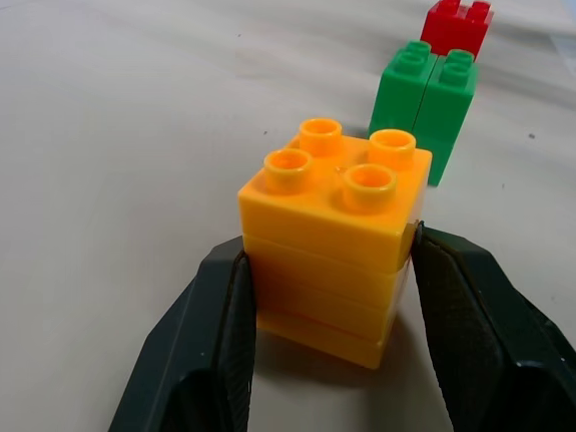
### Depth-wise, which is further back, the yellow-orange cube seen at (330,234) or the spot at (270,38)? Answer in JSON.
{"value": "spot at (270,38)"}

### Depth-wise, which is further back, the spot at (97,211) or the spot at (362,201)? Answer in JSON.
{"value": "spot at (97,211)"}

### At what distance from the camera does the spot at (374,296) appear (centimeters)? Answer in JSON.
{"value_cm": 8.0}

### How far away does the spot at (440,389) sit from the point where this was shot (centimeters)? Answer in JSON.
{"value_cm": 8.3}

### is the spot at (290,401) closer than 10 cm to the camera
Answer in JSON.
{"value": true}

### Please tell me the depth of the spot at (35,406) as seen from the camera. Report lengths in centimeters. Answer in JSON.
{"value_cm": 7.9}

